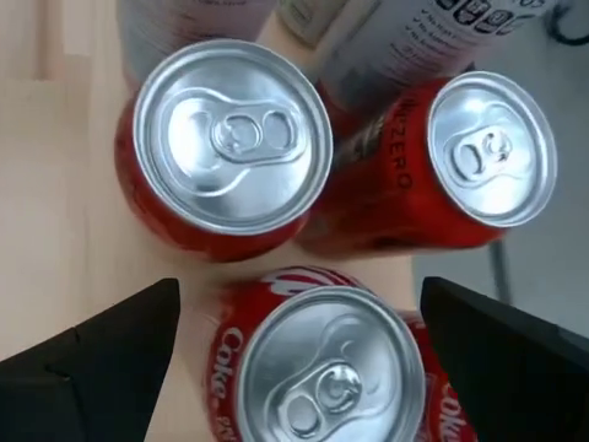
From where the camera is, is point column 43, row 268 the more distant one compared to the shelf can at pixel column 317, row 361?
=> yes
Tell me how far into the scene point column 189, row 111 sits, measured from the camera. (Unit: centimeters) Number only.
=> 10.2
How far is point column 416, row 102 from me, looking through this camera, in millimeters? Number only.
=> 138
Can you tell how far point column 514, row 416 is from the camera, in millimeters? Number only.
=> 76
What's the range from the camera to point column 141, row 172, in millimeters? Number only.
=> 97
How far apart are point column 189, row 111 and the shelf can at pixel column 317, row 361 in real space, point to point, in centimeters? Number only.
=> 7.7
